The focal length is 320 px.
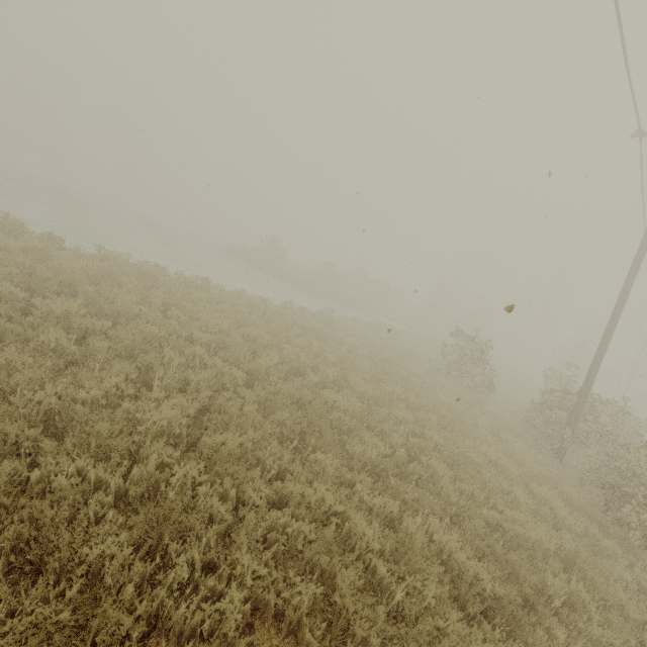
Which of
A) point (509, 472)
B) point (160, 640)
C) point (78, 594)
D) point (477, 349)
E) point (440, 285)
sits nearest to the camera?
point (78, 594)

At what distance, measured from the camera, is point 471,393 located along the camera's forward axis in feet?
45.1

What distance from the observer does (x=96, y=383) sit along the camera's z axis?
5305 millimetres

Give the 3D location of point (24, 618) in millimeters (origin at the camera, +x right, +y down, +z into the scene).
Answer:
(-2190, 2160, 2371)

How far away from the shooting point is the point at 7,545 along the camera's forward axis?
3002mm

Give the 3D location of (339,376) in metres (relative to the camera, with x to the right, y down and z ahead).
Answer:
(0.47, 1.59, 9.68)

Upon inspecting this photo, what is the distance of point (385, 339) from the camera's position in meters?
19.0

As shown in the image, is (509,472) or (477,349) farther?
(477,349)

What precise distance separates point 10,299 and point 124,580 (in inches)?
254

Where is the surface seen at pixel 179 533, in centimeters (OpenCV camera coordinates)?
(-169, 246, 379)

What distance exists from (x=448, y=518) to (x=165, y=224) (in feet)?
102

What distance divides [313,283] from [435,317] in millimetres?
14110

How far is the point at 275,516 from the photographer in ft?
14.3

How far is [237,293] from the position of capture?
14.1 m

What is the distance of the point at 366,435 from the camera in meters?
7.09

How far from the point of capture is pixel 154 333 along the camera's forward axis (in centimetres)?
755

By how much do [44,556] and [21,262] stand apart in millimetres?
8301

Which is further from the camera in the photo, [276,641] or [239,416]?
[239,416]

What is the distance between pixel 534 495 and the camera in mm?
8195

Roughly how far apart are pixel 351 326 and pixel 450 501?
13.4 m

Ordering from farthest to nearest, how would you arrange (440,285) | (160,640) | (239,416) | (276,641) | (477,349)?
(440,285)
(477,349)
(239,416)
(276,641)
(160,640)
